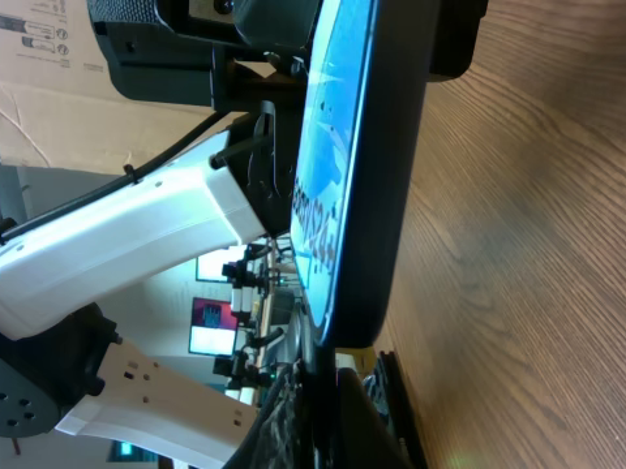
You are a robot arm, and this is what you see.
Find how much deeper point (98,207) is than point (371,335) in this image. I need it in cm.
19.8 cm
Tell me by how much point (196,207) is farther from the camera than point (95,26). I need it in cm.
5.3 cm
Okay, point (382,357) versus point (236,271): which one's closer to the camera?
point (382,357)
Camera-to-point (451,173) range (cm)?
45.7 cm
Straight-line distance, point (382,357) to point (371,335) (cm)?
55.1 cm
